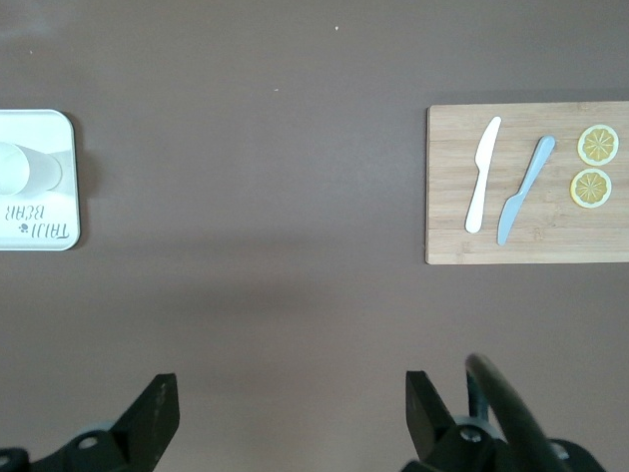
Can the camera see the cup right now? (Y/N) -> Y
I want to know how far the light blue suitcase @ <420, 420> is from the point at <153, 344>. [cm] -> light blue suitcase not visible
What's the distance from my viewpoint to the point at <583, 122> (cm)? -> 56.4 centimetres
